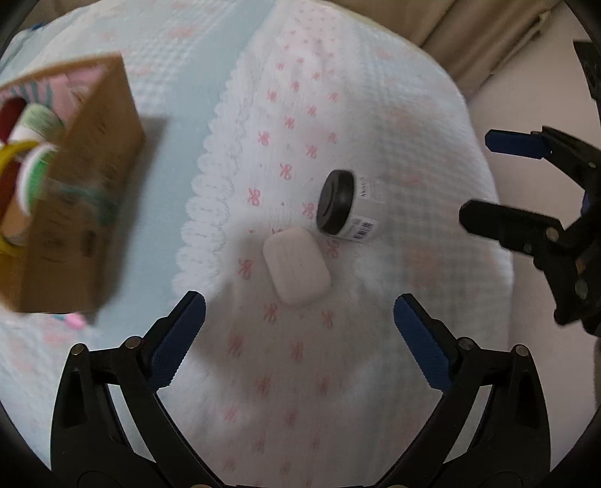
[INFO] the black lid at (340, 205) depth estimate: 6.9 in.
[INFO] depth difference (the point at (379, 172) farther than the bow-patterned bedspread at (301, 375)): 3.9 in.
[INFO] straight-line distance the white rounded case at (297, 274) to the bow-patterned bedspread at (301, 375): 3.9 in.
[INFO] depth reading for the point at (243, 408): 6.4 in.
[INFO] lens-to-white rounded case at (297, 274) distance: 8.0 in.
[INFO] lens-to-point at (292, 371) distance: 7.5 in.
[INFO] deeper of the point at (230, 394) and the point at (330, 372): The point at (330, 372).
